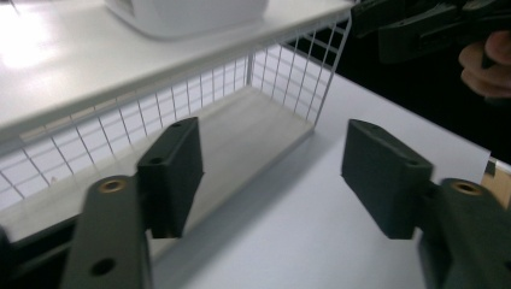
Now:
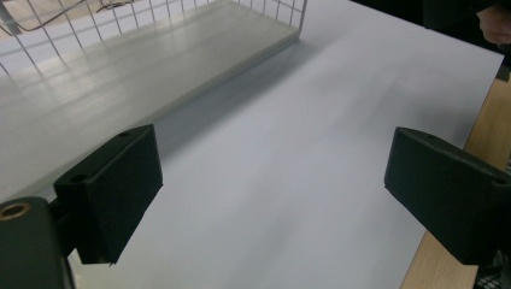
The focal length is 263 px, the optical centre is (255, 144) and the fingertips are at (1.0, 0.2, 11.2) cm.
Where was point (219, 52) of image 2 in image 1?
[247, 150]
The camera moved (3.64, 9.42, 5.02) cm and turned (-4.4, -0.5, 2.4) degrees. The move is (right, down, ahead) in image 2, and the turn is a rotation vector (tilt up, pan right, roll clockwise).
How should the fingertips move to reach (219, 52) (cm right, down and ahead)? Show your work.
Match in image 1: (247, 150)
Lens distortion: small
Corrected for the turn = (247, 150) rotated by (4.4, 0.5, -2.4) degrees = (249, 130)
Parallax in y = 130 - 52 = 78 px
Pixels from centre = 130 - 144 = -14 px
Depth = (focal length * move down - pixels from centre * move ahead) / parallax = (263 * 9.42 - (-14) * 5.02) / 78 = (2477.46 - (-70.28)) / 78 = 2547.74 / 78 = 32.7 cm
Right of the camera ~ -4.5 cm
Down from the camera ~ -11.6 cm
Offset = (right, down, depth) - fingertips = (-4.5, -11.6, 32.7) - (1.0, 0.2, 11.2) = (-5.5, -11.8, 21.5) cm
Would closing now pinch that exact spot? no
